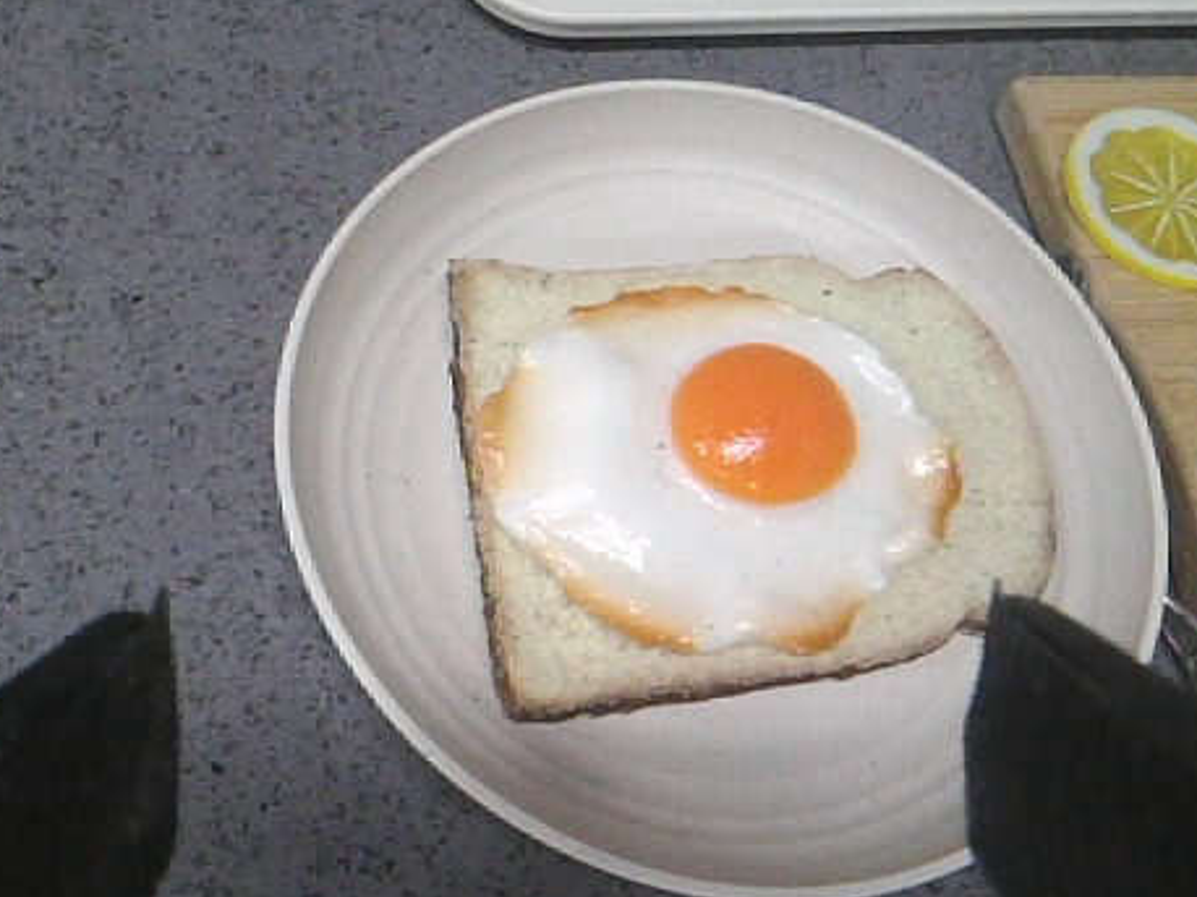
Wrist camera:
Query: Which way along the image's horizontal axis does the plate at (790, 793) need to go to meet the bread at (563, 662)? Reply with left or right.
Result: left
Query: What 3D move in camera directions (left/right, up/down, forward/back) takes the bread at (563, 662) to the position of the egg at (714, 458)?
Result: 33 millimeters to the right, then 41 millimeters up, then 17 millimeters forward
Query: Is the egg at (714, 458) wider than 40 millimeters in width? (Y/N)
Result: Y
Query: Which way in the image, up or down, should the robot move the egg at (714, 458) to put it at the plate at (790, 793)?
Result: down
